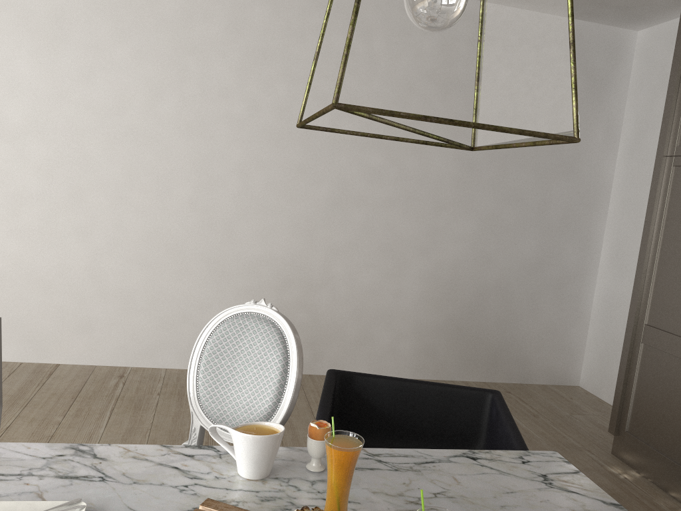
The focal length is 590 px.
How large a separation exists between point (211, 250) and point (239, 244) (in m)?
0.16

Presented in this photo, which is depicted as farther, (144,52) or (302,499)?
(144,52)

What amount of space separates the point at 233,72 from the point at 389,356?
196 cm

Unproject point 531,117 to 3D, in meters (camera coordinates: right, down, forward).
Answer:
(0.26, -0.19, 0.81)

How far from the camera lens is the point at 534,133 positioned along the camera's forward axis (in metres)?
0.70

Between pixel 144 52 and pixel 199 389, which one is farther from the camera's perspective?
pixel 144 52

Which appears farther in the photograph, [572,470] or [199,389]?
[199,389]

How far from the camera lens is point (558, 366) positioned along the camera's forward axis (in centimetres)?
402

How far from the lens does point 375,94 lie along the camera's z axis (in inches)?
138

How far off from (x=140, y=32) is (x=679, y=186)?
9.26ft

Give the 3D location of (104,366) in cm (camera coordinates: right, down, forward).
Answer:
(-136, 64, 339)

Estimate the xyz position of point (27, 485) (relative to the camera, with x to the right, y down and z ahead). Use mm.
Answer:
(-569, 418, 1072)

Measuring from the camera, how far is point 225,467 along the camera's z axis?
1.22 meters

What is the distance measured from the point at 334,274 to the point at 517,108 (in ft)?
9.16

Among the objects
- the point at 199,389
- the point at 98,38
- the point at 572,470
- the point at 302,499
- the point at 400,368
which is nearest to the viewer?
the point at 302,499

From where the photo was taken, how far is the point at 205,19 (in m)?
3.26

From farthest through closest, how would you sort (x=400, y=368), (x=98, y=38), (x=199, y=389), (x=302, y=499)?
(x=400, y=368) > (x=98, y=38) > (x=199, y=389) > (x=302, y=499)

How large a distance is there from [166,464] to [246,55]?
2640 mm

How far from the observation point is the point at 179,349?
11.4 feet

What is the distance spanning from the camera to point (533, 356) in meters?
3.97

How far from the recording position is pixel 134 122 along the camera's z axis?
10.7 ft

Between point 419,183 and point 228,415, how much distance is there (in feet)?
7.60

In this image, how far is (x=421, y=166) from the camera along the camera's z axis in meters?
3.63
